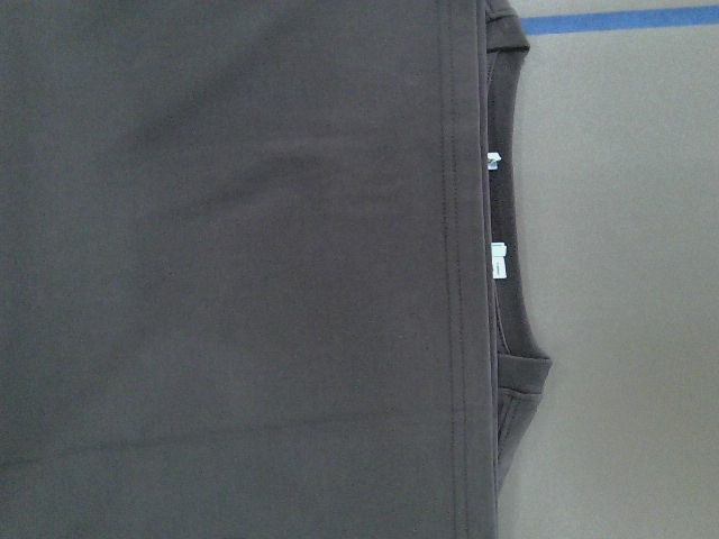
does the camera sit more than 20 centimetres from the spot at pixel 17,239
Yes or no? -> yes
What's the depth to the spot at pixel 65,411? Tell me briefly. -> Maybe 29.2 centimetres.
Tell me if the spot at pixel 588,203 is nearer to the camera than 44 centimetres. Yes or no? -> yes
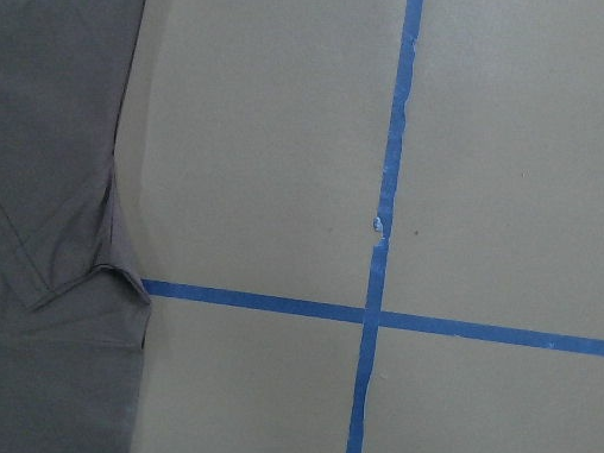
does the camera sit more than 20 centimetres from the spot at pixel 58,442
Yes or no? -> yes
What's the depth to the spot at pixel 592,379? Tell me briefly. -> Maybe 34.0 centimetres.
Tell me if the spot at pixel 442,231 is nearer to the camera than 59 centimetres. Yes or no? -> yes
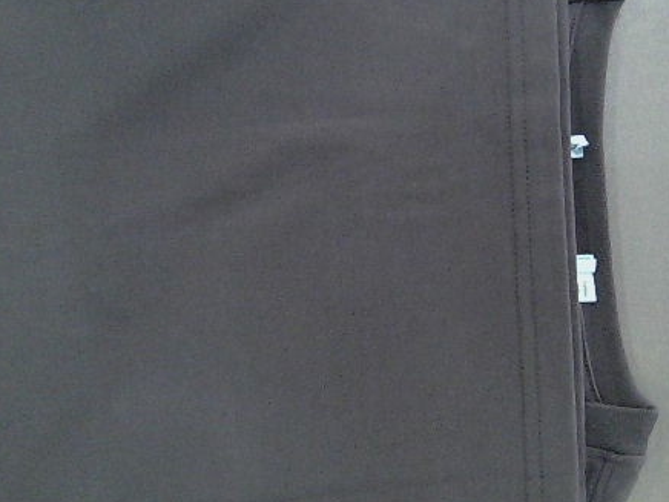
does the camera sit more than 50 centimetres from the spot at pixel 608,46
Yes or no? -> no
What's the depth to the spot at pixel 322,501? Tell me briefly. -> Maybe 28.7 centimetres.
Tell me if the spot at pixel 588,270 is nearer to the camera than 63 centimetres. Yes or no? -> yes
